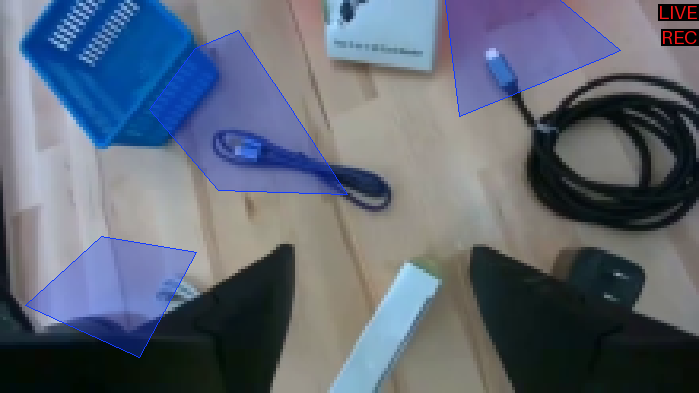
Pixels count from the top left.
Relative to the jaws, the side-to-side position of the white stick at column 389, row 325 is 3 millimetres to the right.
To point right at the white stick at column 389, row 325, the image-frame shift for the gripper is down.
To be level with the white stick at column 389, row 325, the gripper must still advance 10 millimetres.
